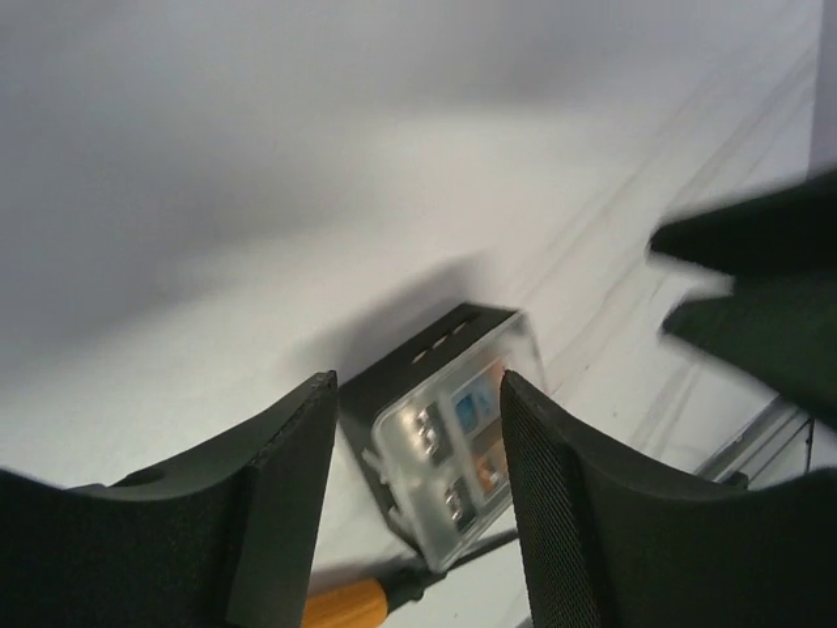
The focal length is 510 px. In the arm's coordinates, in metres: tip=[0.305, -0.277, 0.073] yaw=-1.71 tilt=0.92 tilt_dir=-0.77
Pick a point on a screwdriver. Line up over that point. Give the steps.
Screwdriver: pixel (361, 605)
Going straight down, the gripper lands at: (300, 339)
Error right in the picture ≈ 0.015 m
Error up in the picture ≈ -0.116 m
Picture right, in the arm's axes = (cos(yaw), sin(yaw)) = (cos(-1.71), sin(-1.71)) = (-0.139, -0.990)
Picture up, in the arm's axes = (-sin(yaw), cos(yaw)) = (0.990, -0.139)
Move = error right · picture right + error up · picture up = 0.015 · (-0.139, -0.990) + (-0.116) · (0.990, -0.139) = (-0.117, 0.001) m
Goal = tip + move = (0.305, -0.277) + (-0.117, 0.001) = (0.188, -0.276) m
Distance to move = √((-0.117)² + 0.001²) = 0.117 m
Lined up before the move (within 0.02 m)? 0.117 ≥ 0.02, so no
